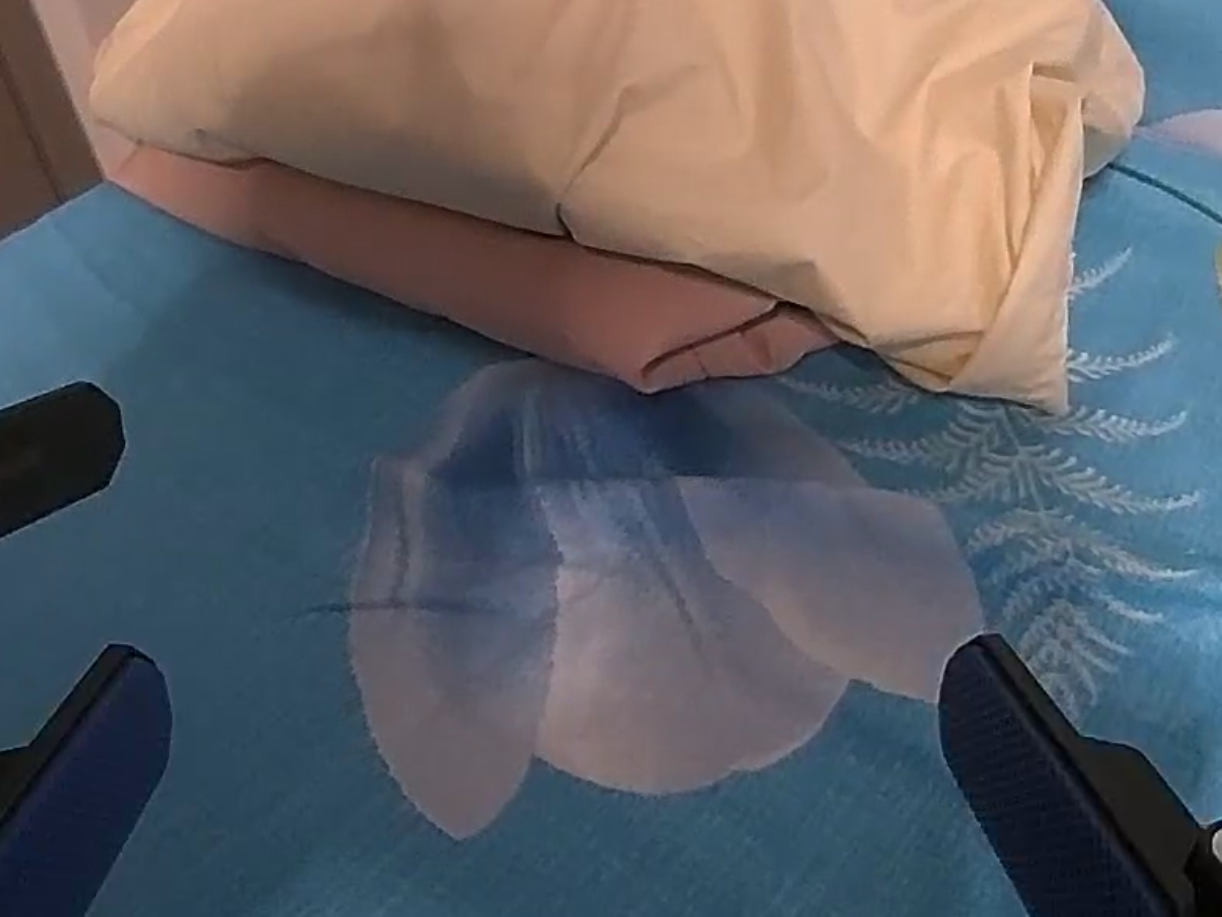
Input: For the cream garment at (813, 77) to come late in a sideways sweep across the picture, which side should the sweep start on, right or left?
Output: Left.
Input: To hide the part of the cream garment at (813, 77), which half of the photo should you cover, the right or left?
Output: Right.
